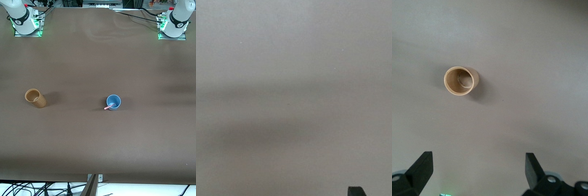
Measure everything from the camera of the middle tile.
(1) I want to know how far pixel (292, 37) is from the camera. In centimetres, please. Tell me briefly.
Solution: About 54.9 centimeters.
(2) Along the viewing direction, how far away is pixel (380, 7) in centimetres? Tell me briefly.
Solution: The depth is 55.9 centimeters.
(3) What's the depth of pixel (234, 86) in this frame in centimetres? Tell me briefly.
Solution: Depth: 55.6 centimeters.
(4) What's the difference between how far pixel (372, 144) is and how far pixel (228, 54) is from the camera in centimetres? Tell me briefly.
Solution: 8.8 centimeters.
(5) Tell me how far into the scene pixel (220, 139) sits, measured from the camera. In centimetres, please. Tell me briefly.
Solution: It's 57.7 centimeters away.
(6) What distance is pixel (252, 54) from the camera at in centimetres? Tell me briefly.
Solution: It's about 54.6 centimeters away.
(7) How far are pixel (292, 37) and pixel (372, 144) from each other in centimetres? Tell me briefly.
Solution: Around 29.2 centimeters, point to point.
